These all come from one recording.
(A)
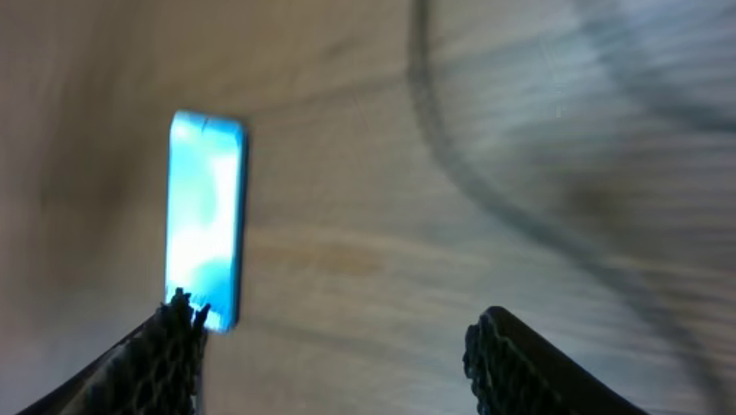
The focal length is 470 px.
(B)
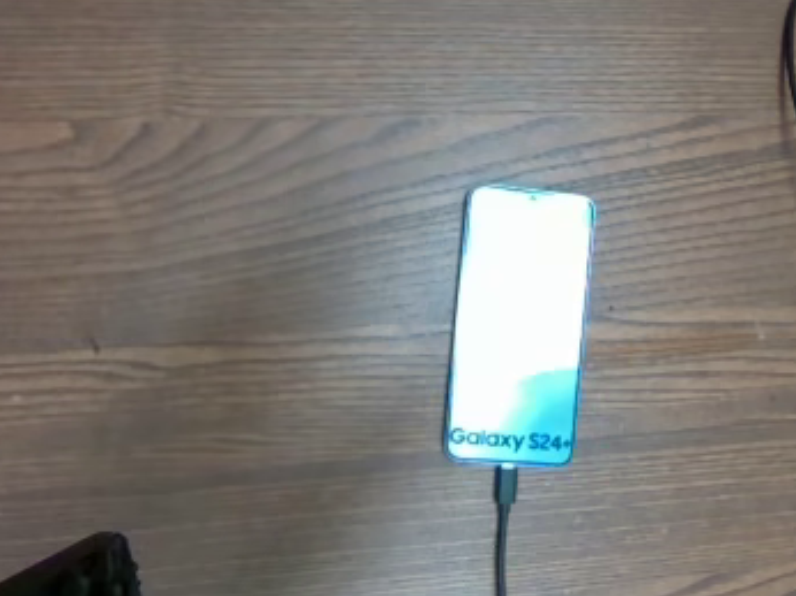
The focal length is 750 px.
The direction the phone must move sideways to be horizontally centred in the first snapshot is right.
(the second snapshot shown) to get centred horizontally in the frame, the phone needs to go left.
